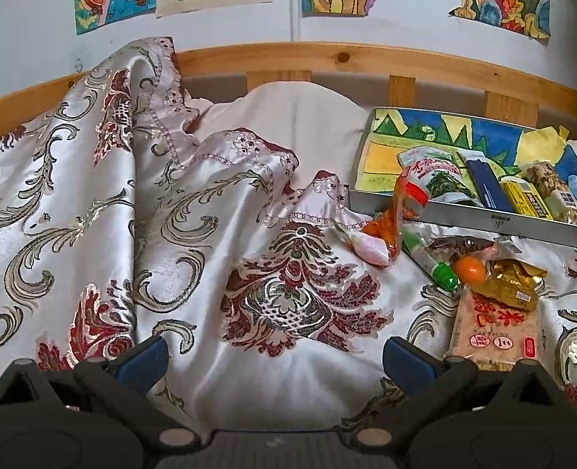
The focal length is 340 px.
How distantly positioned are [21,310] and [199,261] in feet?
0.503

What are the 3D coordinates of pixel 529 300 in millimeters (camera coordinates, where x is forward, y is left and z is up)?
(227, -205, -51)

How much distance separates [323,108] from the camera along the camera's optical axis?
1.719 ft

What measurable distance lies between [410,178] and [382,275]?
0.189 metres

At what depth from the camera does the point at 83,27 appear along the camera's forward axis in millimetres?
604

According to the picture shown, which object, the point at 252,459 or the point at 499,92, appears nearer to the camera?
the point at 252,459

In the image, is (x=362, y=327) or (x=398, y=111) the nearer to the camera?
(x=362, y=327)

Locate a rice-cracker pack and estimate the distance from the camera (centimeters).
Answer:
(496, 329), 21.2 centimeters

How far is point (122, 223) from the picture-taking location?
24.3 cm

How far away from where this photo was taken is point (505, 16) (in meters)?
0.459

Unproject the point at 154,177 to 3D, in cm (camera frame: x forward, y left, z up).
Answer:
(41.1, 17.4, 7.6)

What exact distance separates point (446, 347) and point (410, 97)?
46.4cm

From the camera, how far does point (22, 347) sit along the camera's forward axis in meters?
0.168

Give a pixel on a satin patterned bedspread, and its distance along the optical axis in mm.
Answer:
[92,238], 233 mm

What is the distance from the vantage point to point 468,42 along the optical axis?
51.4cm

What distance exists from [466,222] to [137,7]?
0.764 m

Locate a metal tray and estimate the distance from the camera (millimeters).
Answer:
(501, 221), 330 millimeters

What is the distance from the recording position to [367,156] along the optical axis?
48.6 centimetres

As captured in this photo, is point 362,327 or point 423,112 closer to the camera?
point 362,327

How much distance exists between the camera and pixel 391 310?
267 mm
